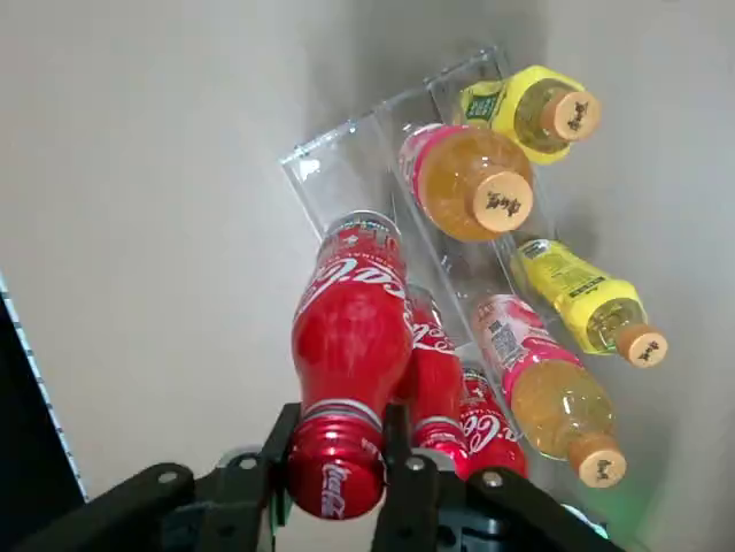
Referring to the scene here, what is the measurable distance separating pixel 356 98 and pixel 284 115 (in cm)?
7.9

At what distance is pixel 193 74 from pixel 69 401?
45.2 cm

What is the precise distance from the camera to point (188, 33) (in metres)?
0.444

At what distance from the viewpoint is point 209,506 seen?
0.089 m

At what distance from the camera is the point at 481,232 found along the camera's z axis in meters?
0.252

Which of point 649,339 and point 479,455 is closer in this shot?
point 479,455

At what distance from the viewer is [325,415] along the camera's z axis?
5.15 inches

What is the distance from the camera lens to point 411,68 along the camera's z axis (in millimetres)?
458

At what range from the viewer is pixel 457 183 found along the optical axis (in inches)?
9.07

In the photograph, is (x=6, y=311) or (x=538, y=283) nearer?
(x=538, y=283)

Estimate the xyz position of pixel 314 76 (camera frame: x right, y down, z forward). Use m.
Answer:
(-0.057, -0.213, 0.459)

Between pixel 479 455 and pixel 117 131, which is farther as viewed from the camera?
pixel 117 131

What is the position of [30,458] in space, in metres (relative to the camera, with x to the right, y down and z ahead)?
(-0.442, 0.229, 0.576)

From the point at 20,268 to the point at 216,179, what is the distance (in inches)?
10.45

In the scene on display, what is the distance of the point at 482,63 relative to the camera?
0.455 m

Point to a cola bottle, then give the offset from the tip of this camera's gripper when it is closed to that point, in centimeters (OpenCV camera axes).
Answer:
(351,334), offset (0.2, -3.1, 1.0)

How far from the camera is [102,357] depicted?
566 mm

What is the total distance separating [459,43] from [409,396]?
0.375 meters
